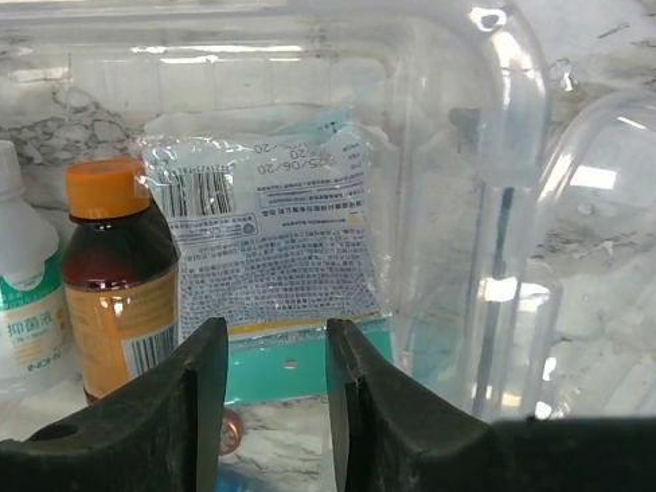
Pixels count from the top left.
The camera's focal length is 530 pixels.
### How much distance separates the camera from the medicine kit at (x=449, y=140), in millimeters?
The camera is 205 millimeters from the medicine kit at (x=449, y=140).

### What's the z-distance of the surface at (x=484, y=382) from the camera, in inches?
9.6 inches or so.

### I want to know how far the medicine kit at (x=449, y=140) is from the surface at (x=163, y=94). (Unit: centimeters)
Roughly 11.2 centimeters.

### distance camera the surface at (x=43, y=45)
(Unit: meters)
I'd estimate 0.199 meters.

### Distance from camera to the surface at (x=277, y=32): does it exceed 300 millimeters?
no

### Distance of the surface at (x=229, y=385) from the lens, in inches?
Estimated at 7.7 inches.

